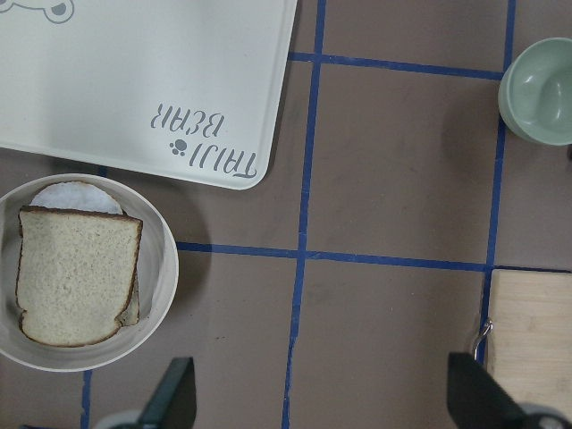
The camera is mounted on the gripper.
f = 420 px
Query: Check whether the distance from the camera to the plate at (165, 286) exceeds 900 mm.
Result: No.
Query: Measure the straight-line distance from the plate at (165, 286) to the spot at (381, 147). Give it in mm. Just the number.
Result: 307
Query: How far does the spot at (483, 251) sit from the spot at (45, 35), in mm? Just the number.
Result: 586
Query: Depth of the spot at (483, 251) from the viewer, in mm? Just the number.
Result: 515
